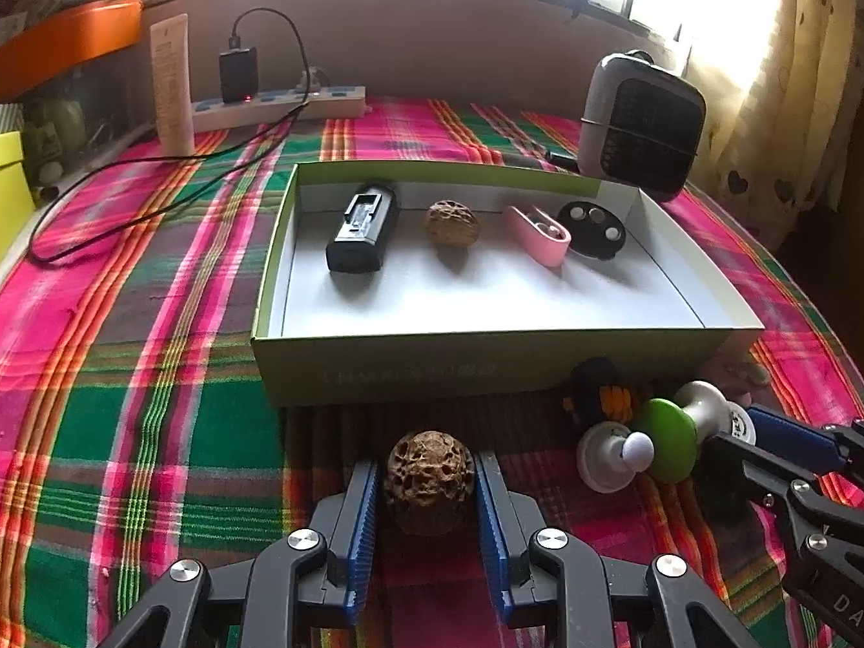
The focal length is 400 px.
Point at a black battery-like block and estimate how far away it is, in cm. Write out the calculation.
Pixel: (361, 232)
Edges: (341, 222), (388, 239)
Apparent size = √((388 − 341)² + (239 − 222)²) = 50 px
Actual size ≈ 2.5 cm
Distance = focal length × actual size / apparent size = 400 × 2.5 / 50 = 20.0 cm
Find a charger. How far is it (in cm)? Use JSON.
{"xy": [239, 75], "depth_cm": 33.3}
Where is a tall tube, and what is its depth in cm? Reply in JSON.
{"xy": [172, 84], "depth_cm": 23.6}
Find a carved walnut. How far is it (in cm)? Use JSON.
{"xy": [429, 479], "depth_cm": 10.3}
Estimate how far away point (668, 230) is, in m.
0.223
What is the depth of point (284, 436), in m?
0.135
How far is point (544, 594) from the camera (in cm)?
6.6
